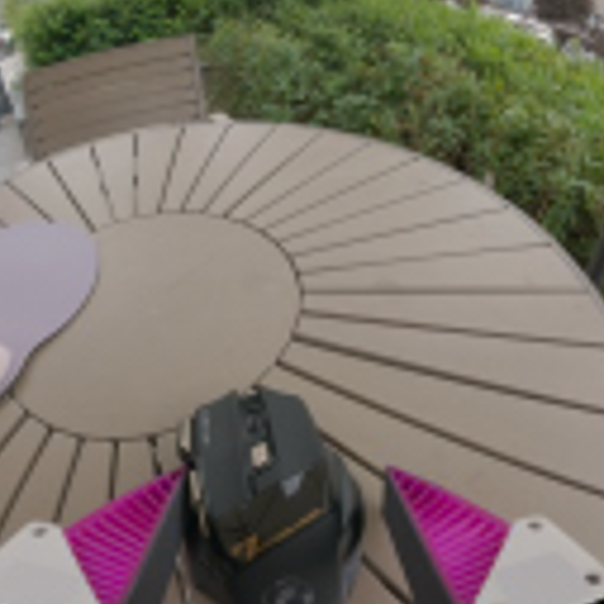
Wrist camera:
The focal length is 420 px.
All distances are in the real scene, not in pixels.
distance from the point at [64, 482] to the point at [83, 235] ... 25.3 cm.
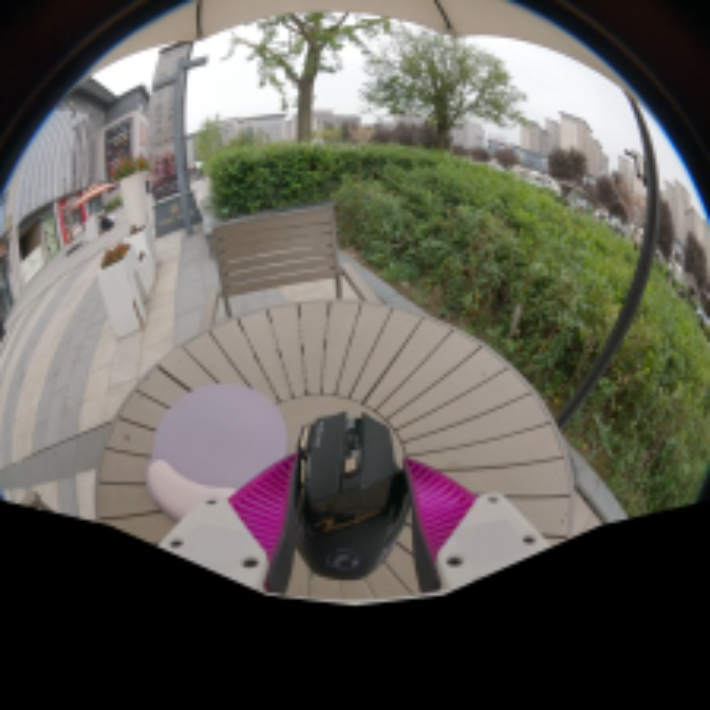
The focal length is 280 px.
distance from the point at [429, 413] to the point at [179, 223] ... 554.6 cm.
